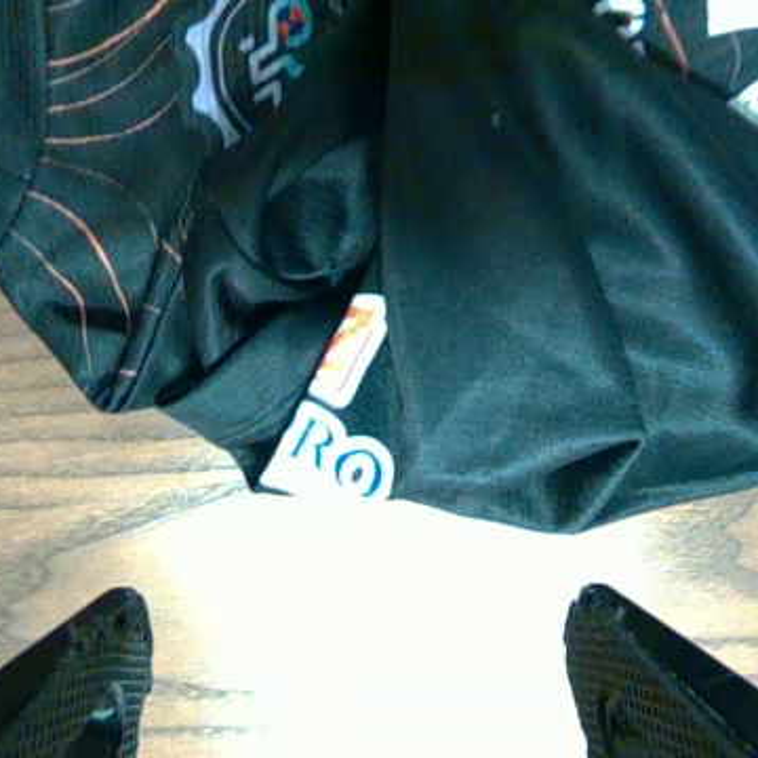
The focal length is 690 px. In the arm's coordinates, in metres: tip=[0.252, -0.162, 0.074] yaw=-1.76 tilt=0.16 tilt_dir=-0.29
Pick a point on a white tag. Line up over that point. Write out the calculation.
White tag: pixel (329, 464)
Where the gripper would land: (352, 438)
Offset right in the image ≈ -0.006 m
Offset up in the image ≈ -0.007 m
Image right, in the arm's axes = (cos(yaw), sin(yaw)) = (cos(-1.76), sin(-1.76)) = (-0.188, -0.982)
Image up, in the arm's axes = (-sin(yaw), cos(yaw)) = (0.982, -0.188)
Move = offset right × image right + offset up × image up = -0.006 × (-0.188, -0.982) + (-0.007) × (0.982, -0.188) = (-0.006, 0.007) m
Goal = tip + move = (0.252, -0.162) + (-0.006, 0.007) = (0.246, -0.155) m
Distance to move = √((-0.006)² + 0.007²) = 0.009 m
Lined up before the move (within 0.02 m)? 0.009 < 0.02, so yes
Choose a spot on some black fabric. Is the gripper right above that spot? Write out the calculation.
Black fabric: pixel (681, 337)
Where the gripper would land: (352, 438)
Offset right in the image ≈ 0.077 m
Offset up in the image ≈ 0.024 m
Image right, in the arm's axes = (cos(yaw), sin(yaw)) = (cos(-1.76), sin(-1.76)) = (-0.188, -0.982)
Image up, in the arm's axes = (-sin(yaw), cos(yaw)) = (0.982, -0.188)
Move = offset right × image right + offset up × image up = 0.077 × (-0.188, -0.982) + 0.024 × (0.982, -0.188) = (0.009, -0.080) m
Goal = tip + move = (0.252, -0.162) + (0.009, -0.080) = (0.261, -0.242) m
Distance to move = √(0.009² + (-0.080)²) = 0.081 m
Lined up (within 0.02 m)? 0.081 ≥ 0.02, so no
